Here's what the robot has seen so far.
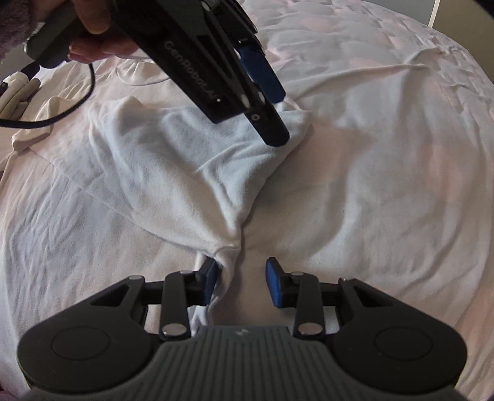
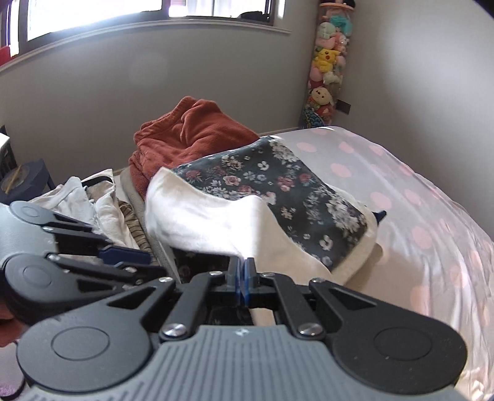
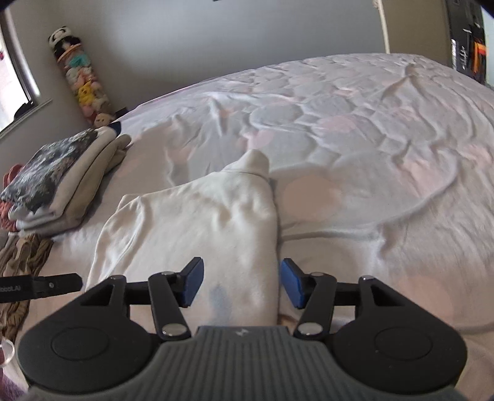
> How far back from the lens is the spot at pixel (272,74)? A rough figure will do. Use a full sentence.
From the lens, the spot at pixel (272,74) is about 76 centimetres away.
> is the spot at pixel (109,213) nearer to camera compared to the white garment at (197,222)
no
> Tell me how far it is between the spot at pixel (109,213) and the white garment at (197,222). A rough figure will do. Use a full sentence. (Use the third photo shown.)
The estimated distance from the white garment at (197,222) to the spot at pixel (109,213) is 23 centimetres.
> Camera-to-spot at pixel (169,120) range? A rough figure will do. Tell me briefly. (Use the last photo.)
The spot at pixel (169,120) sits 63 centimetres from the camera.
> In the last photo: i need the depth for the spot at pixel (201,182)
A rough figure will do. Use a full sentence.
The spot at pixel (201,182) is at a depth of 29 centimetres.
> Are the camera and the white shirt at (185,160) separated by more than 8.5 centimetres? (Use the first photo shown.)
yes
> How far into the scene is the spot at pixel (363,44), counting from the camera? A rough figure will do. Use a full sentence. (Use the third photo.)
The distance between the lens and the spot at pixel (363,44) is 126 centimetres.
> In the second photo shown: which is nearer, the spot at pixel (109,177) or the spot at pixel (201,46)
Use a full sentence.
Out of the spot at pixel (109,177) and the spot at pixel (201,46), closest to the camera is the spot at pixel (109,177).
